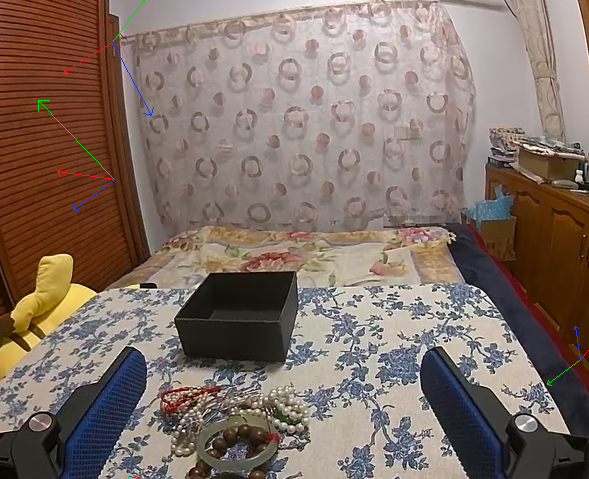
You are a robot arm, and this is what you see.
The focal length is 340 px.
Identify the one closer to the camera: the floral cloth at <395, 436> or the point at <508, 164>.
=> The floral cloth at <395, 436>
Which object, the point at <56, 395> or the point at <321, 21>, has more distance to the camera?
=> The point at <321, 21>
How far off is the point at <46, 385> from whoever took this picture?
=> 12.6 inches
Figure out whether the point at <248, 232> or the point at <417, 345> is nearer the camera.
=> The point at <417, 345>
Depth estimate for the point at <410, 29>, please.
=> 71.6 inches
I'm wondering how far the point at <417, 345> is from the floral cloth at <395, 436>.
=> 5.5 inches
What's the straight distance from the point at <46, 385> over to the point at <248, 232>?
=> 53.2 inches
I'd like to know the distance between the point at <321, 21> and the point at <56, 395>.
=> 90.9 inches
